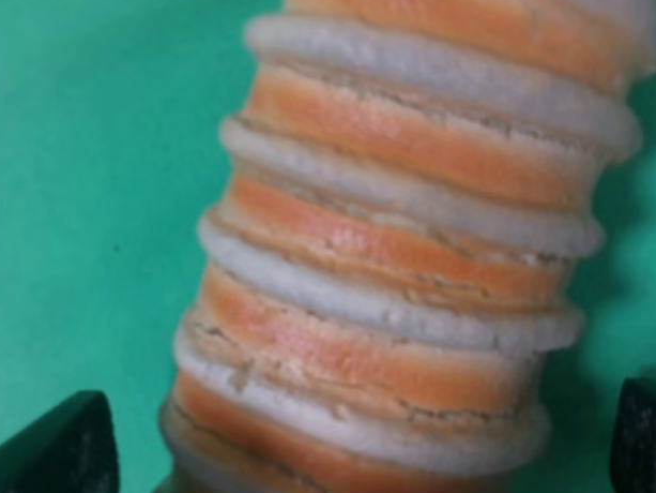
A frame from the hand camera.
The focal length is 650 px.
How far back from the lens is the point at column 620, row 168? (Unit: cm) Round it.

13 cm

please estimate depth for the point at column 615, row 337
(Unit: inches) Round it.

5 in

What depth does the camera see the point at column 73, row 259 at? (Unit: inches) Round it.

6 in

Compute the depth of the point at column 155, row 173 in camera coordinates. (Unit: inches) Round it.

6 in

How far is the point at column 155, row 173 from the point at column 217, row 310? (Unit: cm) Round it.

5 cm

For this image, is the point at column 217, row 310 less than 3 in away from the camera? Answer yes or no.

no

